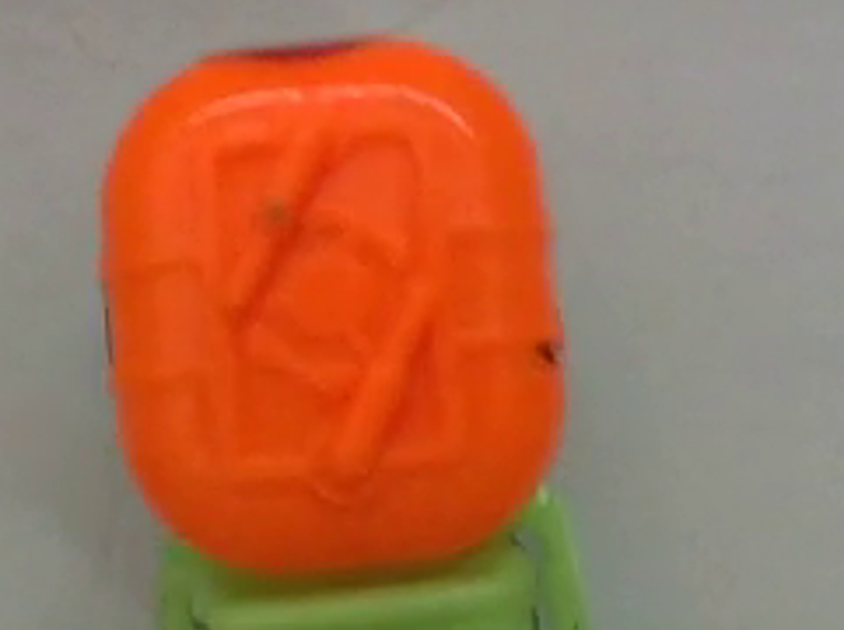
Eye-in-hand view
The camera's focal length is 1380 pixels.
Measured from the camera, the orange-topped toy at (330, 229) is 7.4 centimetres away.
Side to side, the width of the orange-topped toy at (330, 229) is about 2.4 centimetres.
